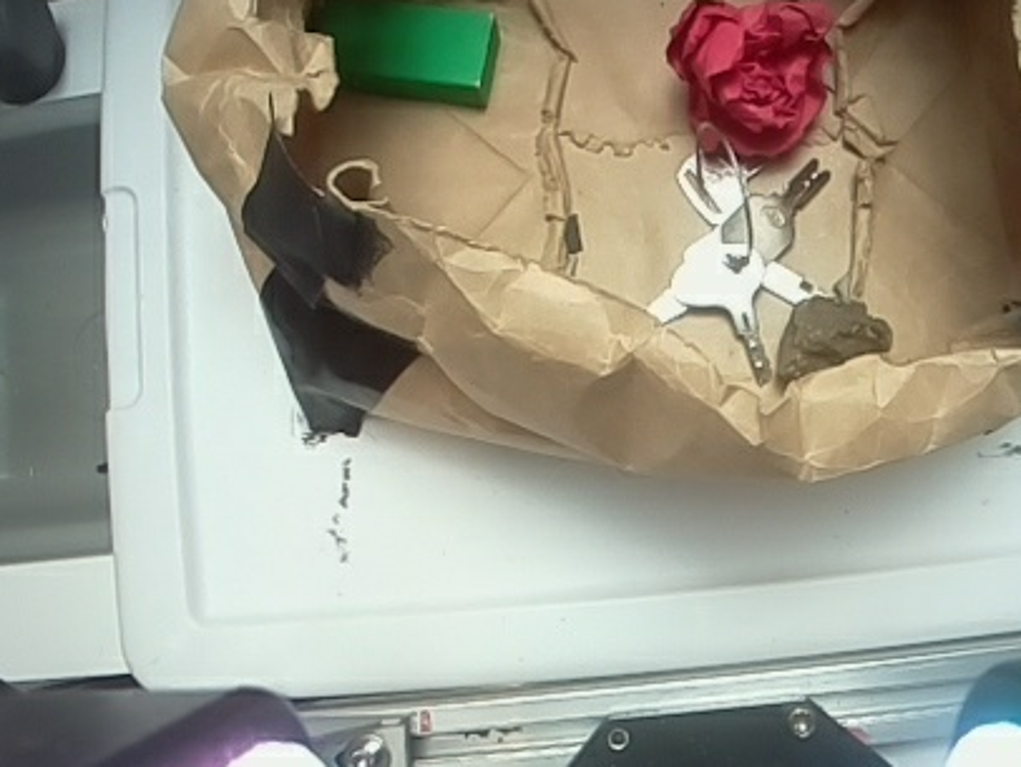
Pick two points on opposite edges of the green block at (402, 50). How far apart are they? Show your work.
Physical size: about 3.4 cm
Edge pixels: (396, 97), (408, 4)
Size in pixels = sqrt((408 - 396)^2 + (97 - 4)^2) = 94 px
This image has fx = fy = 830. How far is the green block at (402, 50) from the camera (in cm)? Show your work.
Depth = focal length * physical size / size in pixels = 830 * 3.4 / 94 = 30.0 cm
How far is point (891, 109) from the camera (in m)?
0.297
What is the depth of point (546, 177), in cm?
30.3
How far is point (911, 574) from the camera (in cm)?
29.4
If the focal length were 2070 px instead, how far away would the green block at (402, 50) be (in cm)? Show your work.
Depth = focal length * physical size / size in pixels = 2070 * 3.4 / 94 = 74.9 cm
